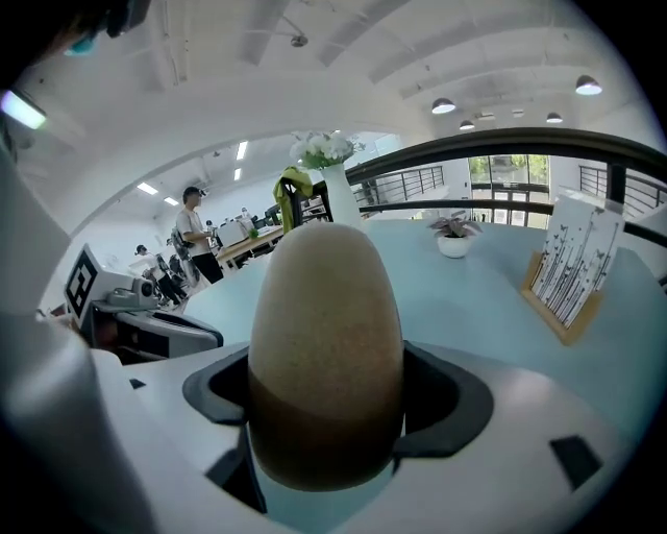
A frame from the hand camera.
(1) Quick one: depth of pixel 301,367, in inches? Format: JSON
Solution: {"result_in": 2.5}
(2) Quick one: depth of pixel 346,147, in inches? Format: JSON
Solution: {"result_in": 14.1}
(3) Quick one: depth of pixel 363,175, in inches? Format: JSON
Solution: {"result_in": 28.5}
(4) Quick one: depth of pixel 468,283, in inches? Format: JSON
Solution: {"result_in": 7.3}
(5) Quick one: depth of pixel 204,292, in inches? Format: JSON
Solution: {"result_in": 19.8}
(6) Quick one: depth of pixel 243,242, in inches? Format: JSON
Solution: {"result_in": 60.5}
